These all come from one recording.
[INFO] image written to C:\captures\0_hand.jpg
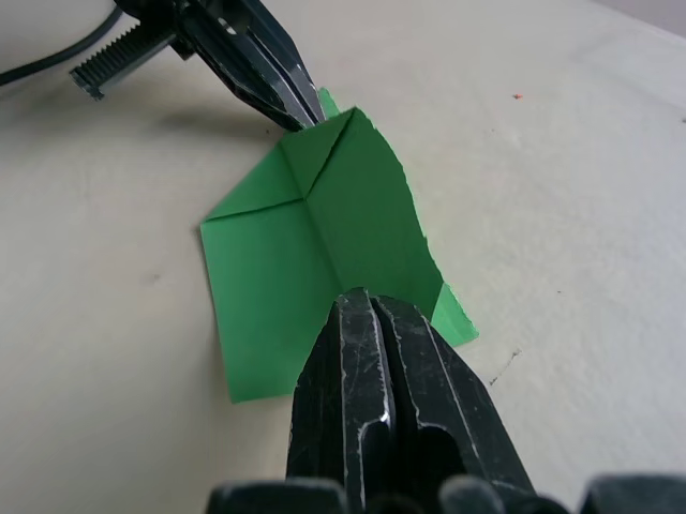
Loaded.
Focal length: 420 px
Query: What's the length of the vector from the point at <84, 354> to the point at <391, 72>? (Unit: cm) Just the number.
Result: 19
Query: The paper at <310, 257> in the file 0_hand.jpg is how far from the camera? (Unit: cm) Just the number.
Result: 15
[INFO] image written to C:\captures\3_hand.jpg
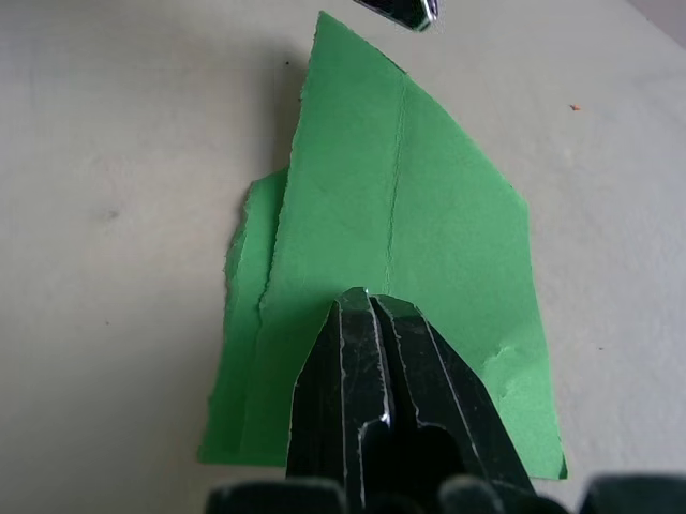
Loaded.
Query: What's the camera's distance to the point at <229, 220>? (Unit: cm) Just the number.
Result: 12
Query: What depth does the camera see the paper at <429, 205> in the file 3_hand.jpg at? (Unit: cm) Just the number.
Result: 13
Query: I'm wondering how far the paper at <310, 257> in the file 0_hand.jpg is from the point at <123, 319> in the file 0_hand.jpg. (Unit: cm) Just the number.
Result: 7
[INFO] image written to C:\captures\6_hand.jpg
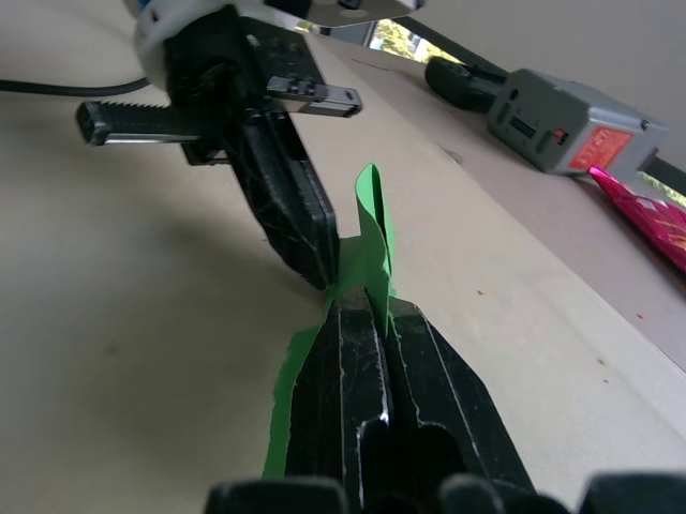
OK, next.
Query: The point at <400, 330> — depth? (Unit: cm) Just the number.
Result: 7
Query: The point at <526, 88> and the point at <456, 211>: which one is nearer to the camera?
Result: point at <456, 211>
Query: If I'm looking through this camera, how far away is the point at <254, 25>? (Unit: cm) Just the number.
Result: 15
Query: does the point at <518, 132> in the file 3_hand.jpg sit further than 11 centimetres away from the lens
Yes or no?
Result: yes
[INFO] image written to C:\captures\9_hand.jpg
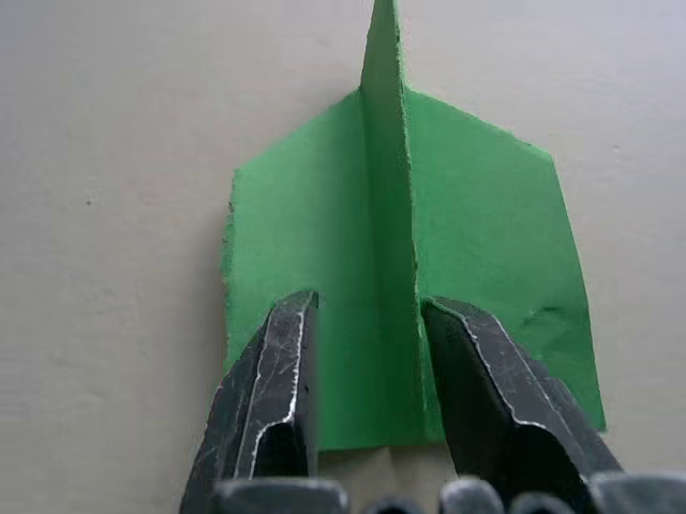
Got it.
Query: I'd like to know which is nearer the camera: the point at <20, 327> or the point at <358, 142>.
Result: point at <20, 327>
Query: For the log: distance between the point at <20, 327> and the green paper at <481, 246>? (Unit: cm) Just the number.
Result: 12
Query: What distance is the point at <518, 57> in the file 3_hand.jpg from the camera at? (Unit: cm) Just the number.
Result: 19
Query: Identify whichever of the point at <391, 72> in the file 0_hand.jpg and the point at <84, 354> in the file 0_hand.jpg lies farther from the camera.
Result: point at <391, 72> in the file 0_hand.jpg
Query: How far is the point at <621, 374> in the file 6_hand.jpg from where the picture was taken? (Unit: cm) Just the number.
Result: 21
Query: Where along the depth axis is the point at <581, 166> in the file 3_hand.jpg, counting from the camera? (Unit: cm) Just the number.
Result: 16
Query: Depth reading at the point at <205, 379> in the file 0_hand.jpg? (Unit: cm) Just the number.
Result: 13
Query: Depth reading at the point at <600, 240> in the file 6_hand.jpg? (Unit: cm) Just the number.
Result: 34
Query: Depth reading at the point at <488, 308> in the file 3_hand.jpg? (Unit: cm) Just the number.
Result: 12
